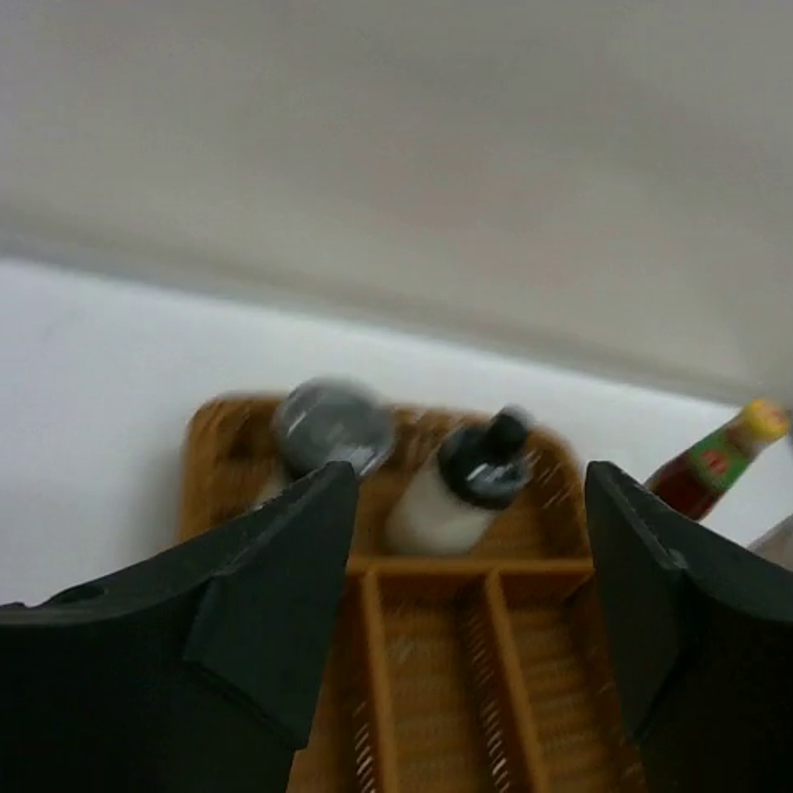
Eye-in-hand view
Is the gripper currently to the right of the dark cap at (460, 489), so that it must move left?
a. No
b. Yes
b.
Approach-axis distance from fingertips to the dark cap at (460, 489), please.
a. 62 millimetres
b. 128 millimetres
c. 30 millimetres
b.
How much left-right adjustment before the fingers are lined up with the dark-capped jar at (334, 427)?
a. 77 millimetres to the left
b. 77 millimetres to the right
a.
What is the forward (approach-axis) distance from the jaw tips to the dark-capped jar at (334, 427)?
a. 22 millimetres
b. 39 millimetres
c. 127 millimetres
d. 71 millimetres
c.
